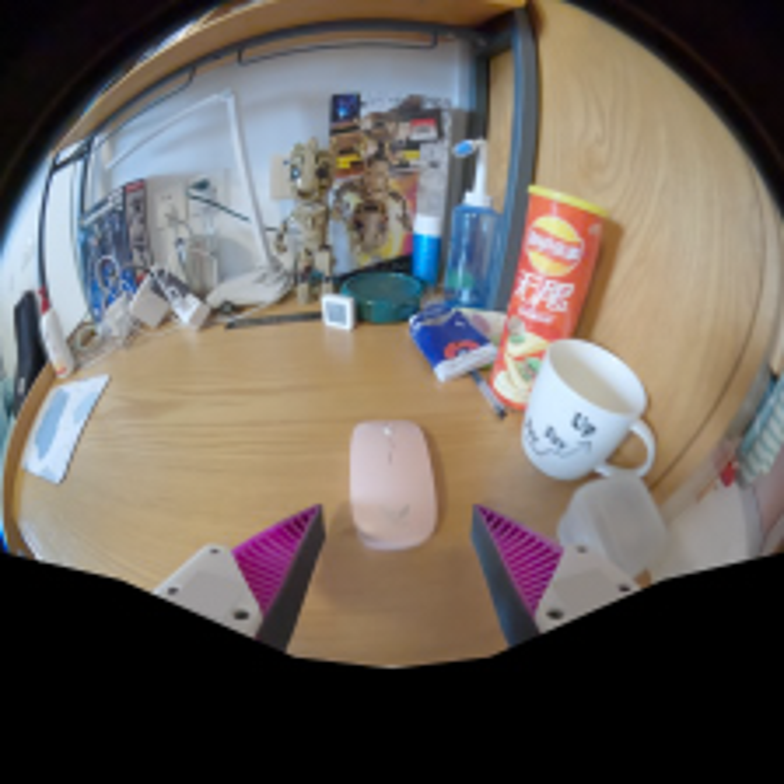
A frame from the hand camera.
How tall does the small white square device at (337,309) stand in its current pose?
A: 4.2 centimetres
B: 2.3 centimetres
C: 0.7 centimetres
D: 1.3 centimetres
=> A: 4.2 centimetres
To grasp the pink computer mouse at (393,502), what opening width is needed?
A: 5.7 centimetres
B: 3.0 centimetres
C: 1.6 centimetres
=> A: 5.7 centimetres
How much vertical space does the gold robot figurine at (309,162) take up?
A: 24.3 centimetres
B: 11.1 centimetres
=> A: 24.3 centimetres
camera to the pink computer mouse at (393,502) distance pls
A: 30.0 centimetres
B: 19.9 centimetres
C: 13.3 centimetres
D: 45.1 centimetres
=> B: 19.9 centimetres
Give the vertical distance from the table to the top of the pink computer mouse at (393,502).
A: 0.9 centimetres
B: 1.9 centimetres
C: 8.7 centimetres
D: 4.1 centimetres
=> B: 1.9 centimetres
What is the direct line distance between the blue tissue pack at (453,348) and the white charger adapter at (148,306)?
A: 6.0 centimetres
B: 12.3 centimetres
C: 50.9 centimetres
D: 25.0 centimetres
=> C: 50.9 centimetres
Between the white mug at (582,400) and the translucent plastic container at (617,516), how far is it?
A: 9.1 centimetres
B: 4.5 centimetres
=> A: 9.1 centimetres
